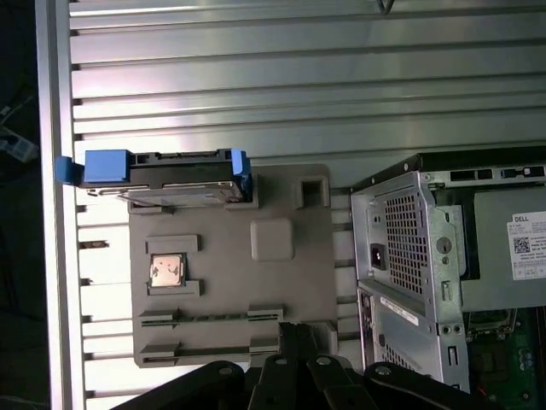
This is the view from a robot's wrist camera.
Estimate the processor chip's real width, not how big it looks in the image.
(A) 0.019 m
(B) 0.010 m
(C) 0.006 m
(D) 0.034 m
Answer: (D) 0.034 m
